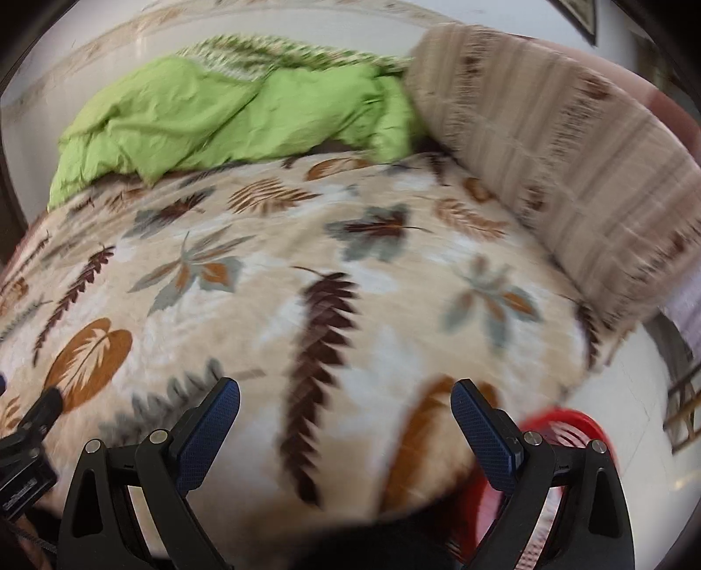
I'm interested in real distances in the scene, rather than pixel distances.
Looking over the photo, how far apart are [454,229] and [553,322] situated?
0.683ft

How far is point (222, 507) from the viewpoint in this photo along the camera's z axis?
0.140 m

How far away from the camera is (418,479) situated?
0.572ft

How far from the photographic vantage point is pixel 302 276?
29.6 cm

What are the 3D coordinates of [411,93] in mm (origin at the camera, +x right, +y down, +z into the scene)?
(170, -542, 528)

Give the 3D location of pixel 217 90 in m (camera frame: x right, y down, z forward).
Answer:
(-0.301, -0.499, 0.431)

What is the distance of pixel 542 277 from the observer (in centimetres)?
33.4

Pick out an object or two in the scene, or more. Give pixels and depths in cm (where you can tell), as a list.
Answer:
- red trash basket (565,428)
- green quilt (227,114): 46.1 cm
- striped bolster (547,145): 29.8 cm

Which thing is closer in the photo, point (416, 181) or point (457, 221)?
point (457, 221)

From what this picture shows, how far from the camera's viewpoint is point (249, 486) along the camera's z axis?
0.507 feet

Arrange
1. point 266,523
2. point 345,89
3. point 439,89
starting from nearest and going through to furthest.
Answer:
point 266,523 < point 439,89 < point 345,89

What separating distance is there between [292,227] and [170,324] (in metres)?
0.207

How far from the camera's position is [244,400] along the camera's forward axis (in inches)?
7.69

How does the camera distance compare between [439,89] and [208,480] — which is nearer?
[208,480]

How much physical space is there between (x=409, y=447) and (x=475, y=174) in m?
0.593

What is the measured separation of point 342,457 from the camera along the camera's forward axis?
177 millimetres

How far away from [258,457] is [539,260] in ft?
1.565

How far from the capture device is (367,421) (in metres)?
0.193
